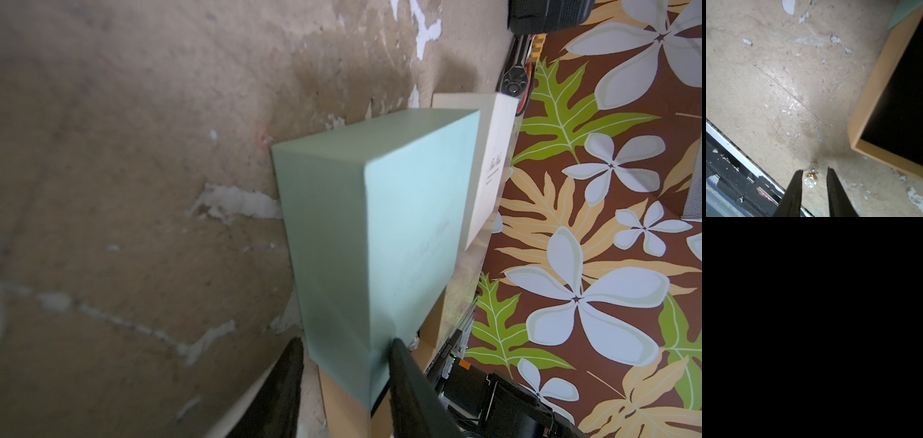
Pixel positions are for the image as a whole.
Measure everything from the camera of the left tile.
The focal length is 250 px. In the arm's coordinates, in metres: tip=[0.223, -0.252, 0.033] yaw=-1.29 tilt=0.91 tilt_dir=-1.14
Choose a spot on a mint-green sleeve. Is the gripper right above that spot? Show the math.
Mint-green sleeve: at (380, 235)
Spot straight below the gripper: (348, 354)
Error right in the picture ≈ -0.005 m (as if seen from straight overhead; perspective puts the point's pixel right of the landing spot)
Error up in the picture ≈ 0.052 m
Picture right, in the arm's axes = (cos(yaw), sin(yaw)) = (cos(-1.29), sin(-1.29)) = (0.277, -0.961)
Picture up, in the arm's axes = (-sin(yaw), cos(yaw)) = (0.961, 0.277)
Move = error right × picture right + error up × picture up = -0.005 × (0.277, -0.961) + 0.052 × (0.961, 0.277) = (0.049, 0.019) m
New position = tip + move = (0.223, -0.252) + (0.049, 0.019) = (0.272, -0.233) m
Distance to move = √(0.049² + 0.019²) = 0.053 m
Lined up (within 0.02 m)? 0.053 ≥ 0.02, so no
